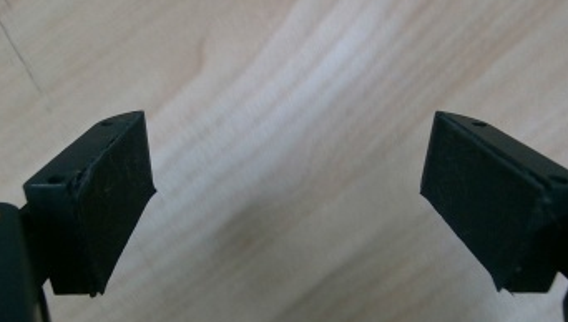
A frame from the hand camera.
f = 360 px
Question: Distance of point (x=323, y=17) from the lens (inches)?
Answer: 5.6

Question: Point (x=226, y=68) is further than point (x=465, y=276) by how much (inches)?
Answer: 1.2

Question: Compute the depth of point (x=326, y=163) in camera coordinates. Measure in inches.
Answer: 4.9

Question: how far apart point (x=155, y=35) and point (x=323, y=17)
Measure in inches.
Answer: 2.8

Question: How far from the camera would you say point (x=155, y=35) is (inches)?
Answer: 5.9

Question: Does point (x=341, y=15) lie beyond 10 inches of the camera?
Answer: Nope

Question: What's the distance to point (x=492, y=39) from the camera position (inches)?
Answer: 5.2

